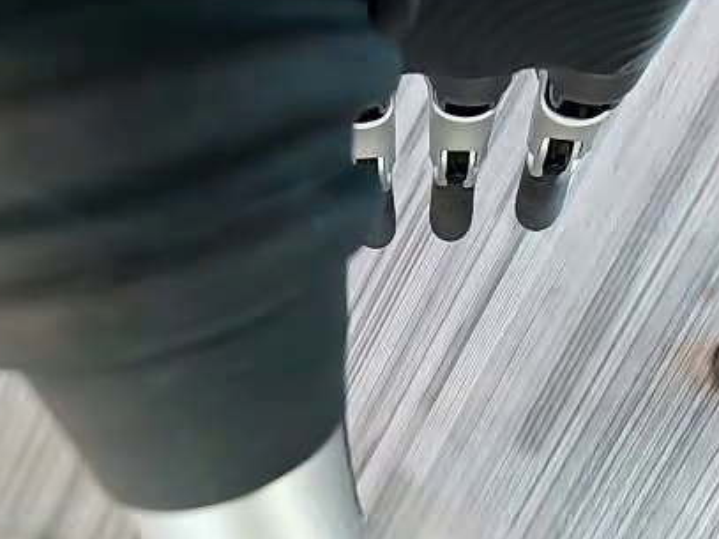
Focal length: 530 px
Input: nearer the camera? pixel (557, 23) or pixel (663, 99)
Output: pixel (557, 23)
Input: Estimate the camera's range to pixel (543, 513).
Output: 52.1 cm
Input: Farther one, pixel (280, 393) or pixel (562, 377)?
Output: pixel (562, 377)
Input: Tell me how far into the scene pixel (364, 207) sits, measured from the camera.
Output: 6.7 cm
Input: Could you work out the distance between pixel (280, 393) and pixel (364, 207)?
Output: 2.5 cm
